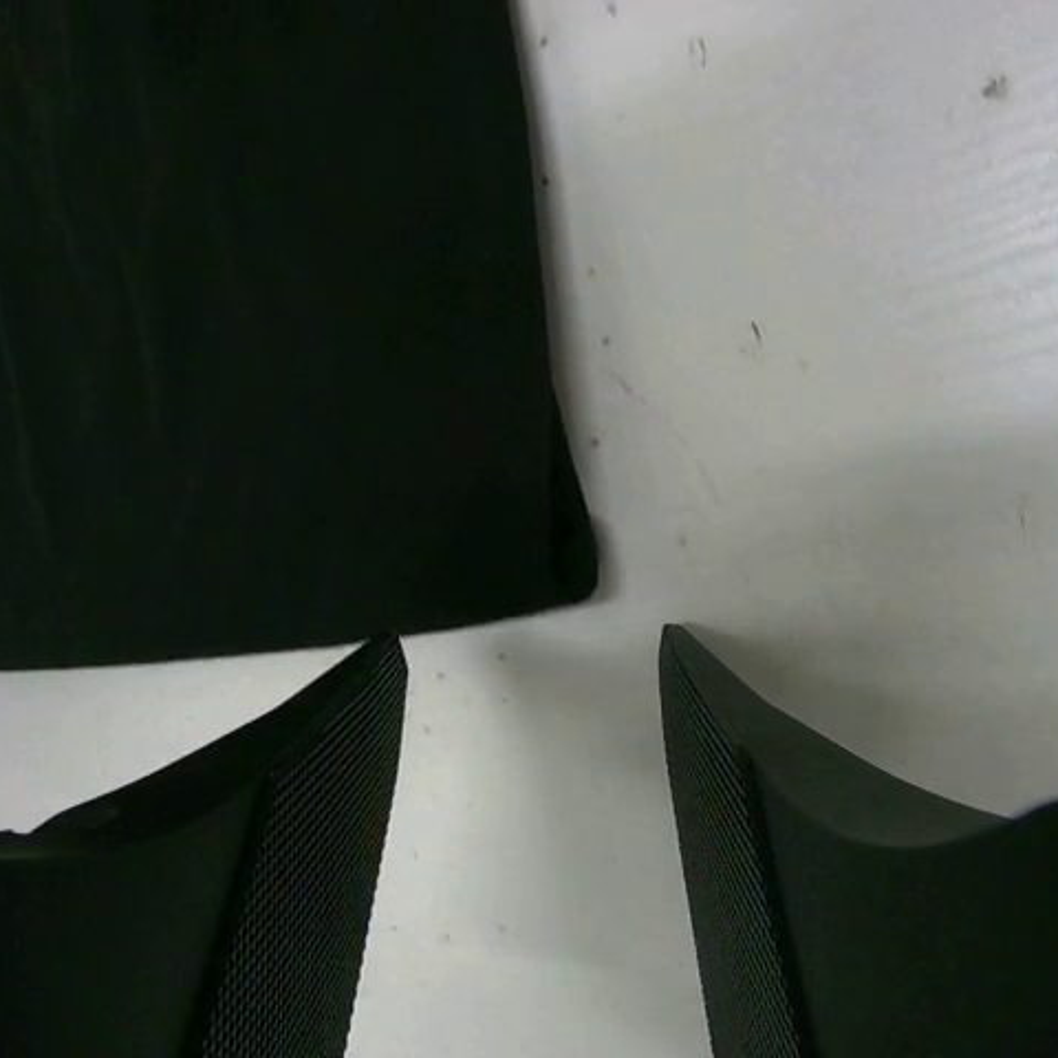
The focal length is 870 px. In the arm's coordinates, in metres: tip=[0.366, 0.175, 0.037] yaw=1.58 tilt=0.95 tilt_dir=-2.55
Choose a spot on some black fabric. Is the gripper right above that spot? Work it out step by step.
Black fabric: at (199, 373)
Spot straight below the gripper: (588, 630)
Error right in the picture ≈ -0.110 m
Error up in the picture ≈ 0.054 m
Picture right, in the arm's axes = (cos(yaw), sin(yaw)) = (cos(1.58), sin(1.58)) = (-0.009, 1.000)
Picture up, in the arm's axes = (-sin(yaw), cos(yaw)) = (-1.000, -0.009)
Move = error right × picture right + error up × picture up = -0.110 × (-0.009, 1.000) + 0.054 × (-1.000, -0.009) = (-0.053, -0.110) m
Target = tip + move = (0.366, 0.175) + (-0.053, -0.110) = (0.313, 0.065) m
Distance to move = √((-0.053)² + (-0.110)²) = 0.122 m
Lined up (within 0.02 m)? 0.122 ≥ 0.02, so no
